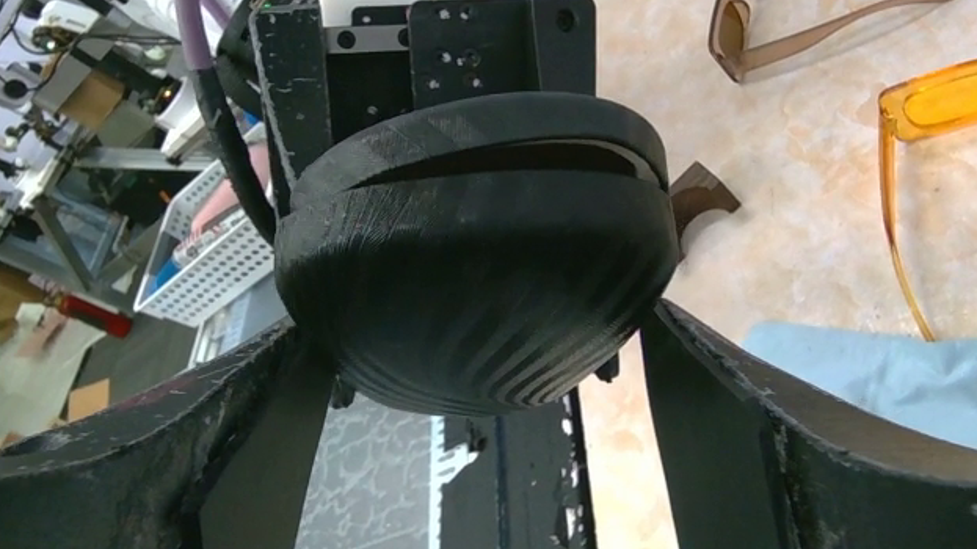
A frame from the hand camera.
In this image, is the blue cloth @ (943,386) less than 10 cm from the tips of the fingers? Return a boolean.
False
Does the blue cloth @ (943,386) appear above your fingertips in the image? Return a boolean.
False
